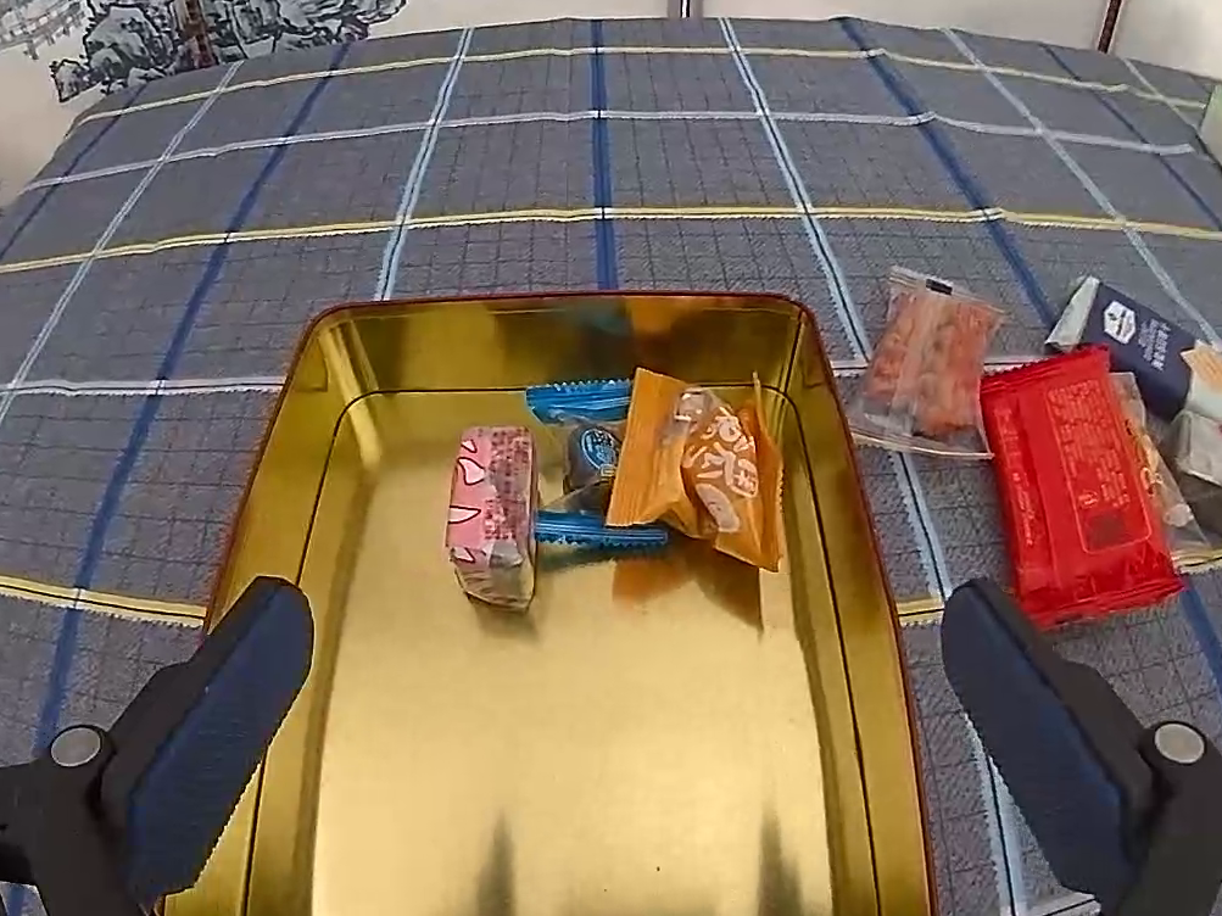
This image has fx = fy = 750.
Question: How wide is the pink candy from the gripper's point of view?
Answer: ~26mm.

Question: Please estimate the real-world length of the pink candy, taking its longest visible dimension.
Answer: ~56mm.

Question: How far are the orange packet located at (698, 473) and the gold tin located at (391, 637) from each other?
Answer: ~111mm.

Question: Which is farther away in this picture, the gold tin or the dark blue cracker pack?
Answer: The dark blue cracker pack.

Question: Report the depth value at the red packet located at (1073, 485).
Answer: ~230mm.

